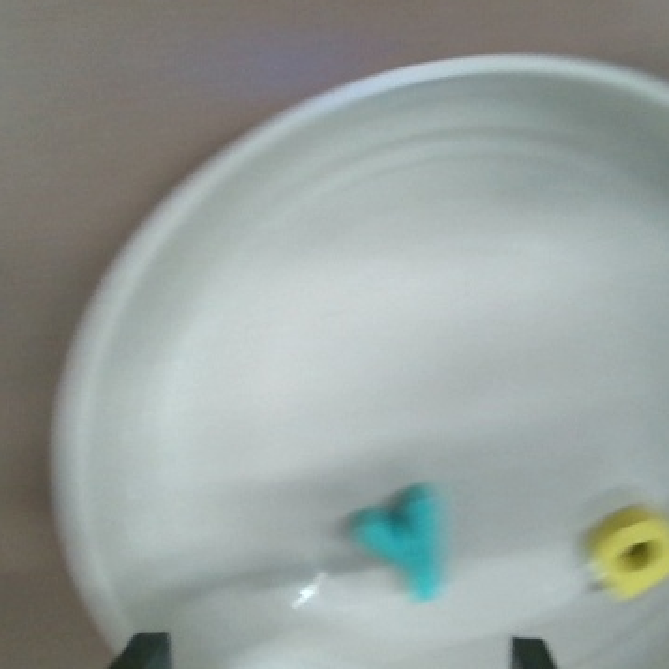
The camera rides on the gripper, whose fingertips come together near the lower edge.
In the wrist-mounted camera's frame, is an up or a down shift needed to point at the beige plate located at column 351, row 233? up
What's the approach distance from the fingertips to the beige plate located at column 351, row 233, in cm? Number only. 1.7
